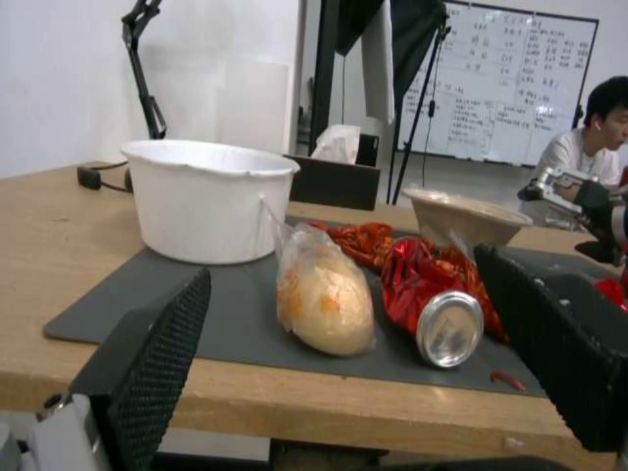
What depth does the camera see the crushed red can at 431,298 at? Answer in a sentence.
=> By my estimate, the crushed red can at 431,298 is 24.4 cm from the camera.
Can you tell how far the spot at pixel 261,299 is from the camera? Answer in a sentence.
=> The image puts the spot at pixel 261,299 at a depth of 31.6 cm.
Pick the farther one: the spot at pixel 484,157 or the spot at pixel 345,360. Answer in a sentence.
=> Of the spot at pixel 484,157 and the spot at pixel 345,360, the camera is farther from the spot at pixel 484,157.
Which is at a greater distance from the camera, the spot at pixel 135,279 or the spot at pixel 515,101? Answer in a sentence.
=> For the spot at pixel 135,279 versus the spot at pixel 515,101, the deeper object is the spot at pixel 515,101.
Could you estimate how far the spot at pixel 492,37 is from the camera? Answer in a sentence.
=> The distance between the camera and the spot at pixel 492,37 comes out to 236.5 cm.
